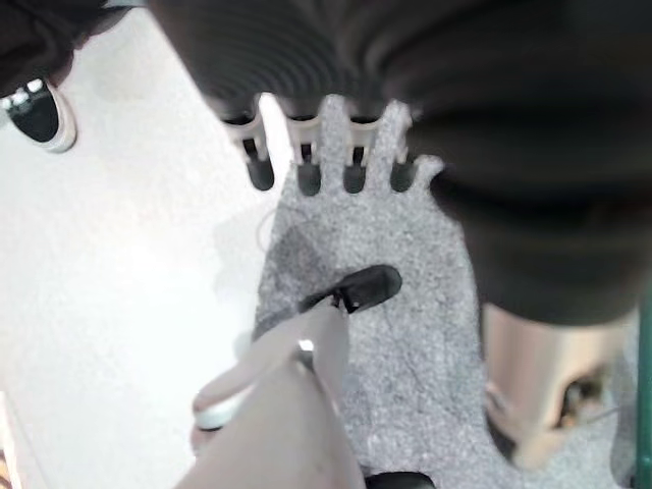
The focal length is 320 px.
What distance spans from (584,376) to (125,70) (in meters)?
0.789

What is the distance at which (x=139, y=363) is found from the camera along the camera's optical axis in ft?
1.984

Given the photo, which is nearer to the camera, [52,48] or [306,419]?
[306,419]

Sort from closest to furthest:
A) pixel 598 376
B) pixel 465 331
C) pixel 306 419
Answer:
pixel 598 376, pixel 306 419, pixel 465 331

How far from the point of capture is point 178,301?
23.59 inches

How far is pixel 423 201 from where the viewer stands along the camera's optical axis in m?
0.578

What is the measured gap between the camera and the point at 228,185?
0.593m

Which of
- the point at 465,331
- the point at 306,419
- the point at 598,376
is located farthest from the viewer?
the point at 465,331

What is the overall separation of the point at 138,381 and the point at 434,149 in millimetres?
713

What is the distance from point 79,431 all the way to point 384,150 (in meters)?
0.780

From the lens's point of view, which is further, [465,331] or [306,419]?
[465,331]

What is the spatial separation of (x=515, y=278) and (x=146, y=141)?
0.696 meters

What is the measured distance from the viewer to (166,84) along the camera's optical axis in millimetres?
596

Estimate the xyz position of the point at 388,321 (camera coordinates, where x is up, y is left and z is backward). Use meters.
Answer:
(-0.107, -0.101, -0.584)

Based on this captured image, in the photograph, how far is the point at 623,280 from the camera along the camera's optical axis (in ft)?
0.202

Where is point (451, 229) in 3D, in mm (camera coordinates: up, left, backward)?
(60, -213, -577)

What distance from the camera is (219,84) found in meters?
0.070

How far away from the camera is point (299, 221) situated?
58.7cm

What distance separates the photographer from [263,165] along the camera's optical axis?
0.178m

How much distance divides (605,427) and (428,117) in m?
0.793

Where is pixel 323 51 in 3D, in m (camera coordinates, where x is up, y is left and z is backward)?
(0.037, 0.002, -0.057)

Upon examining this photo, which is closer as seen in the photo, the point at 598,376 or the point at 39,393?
the point at 598,376

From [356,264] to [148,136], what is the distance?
45.5cm
